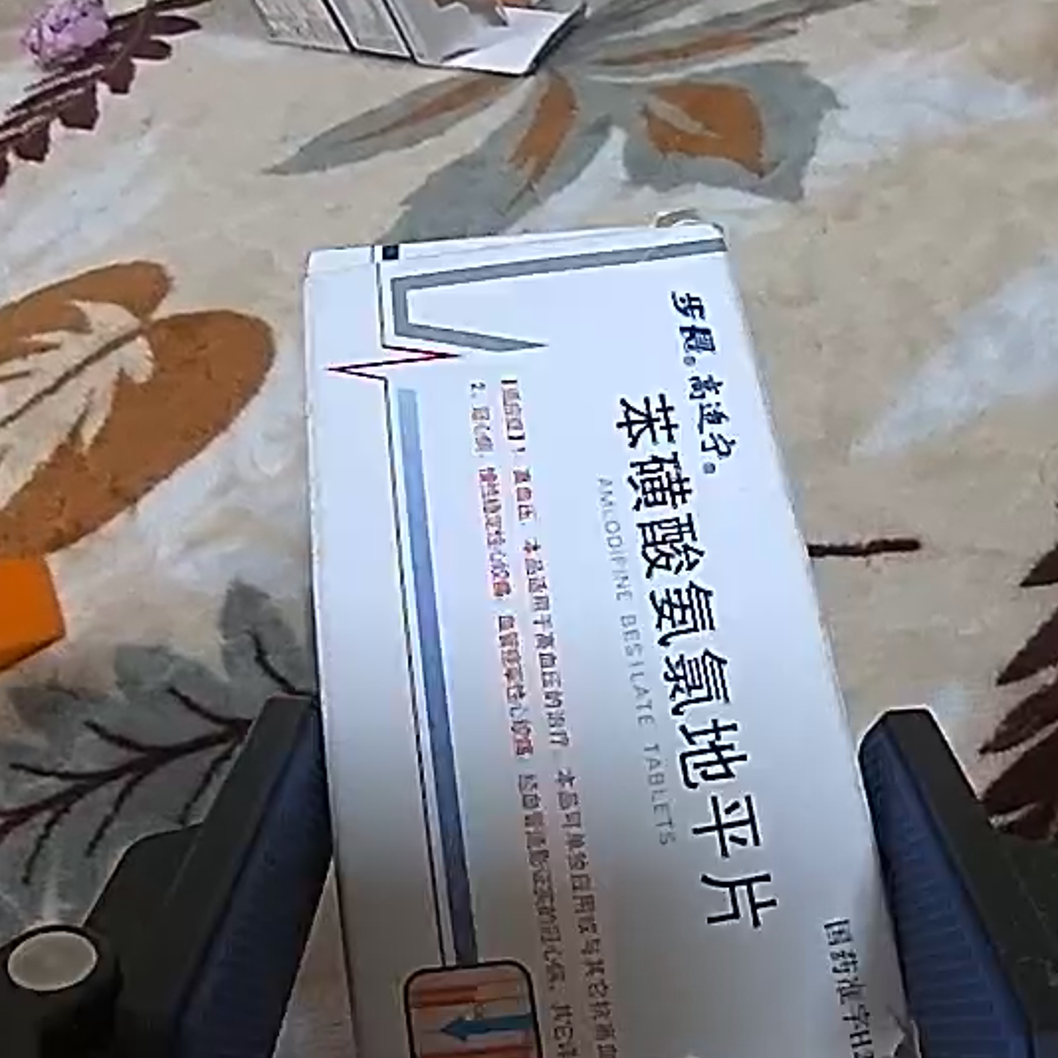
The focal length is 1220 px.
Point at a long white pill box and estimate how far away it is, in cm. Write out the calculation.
Location: (613, 743)
Opposite edges: (336, 846), (845, 710)
Size in the image = √((845 − 336)² + (846 − 710)²) = 527 px
True size ≈ 5.0 cm
Distance from the camera = focal length × true size / size in the image = 1220 × 5.0 / 527 = 11.6 cm
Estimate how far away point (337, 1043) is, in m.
0.173
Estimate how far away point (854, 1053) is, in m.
0.095
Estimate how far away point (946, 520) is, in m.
0.211
